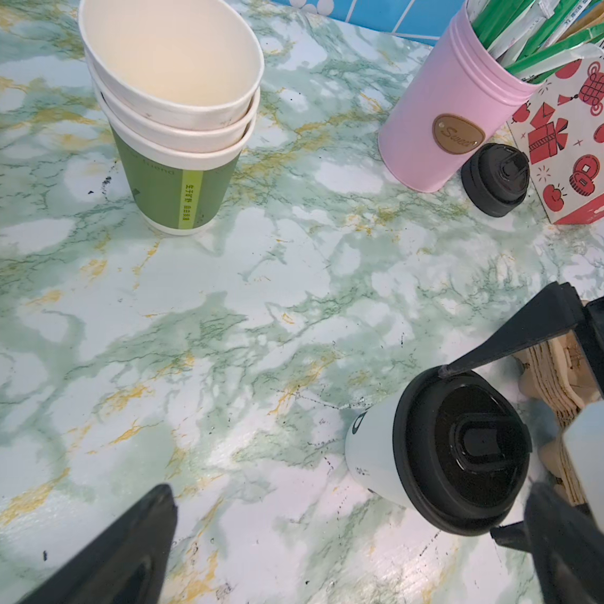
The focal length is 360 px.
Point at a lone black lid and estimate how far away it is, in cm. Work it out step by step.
Position in the image: (494, 178)
Edge pixels: (472, 203), (522, 153)
Apparent span = sqrt((522 - 472)^2 + (203 - 153)^2) = 71 px
Real span ≈ 9.5 cm
Distance from the camera = focal length * real span / apparent span = 360 * 9.5 / 71 = 48.2 cm
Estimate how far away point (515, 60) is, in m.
0.315
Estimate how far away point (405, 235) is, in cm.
40.9
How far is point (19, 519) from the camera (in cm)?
20.4
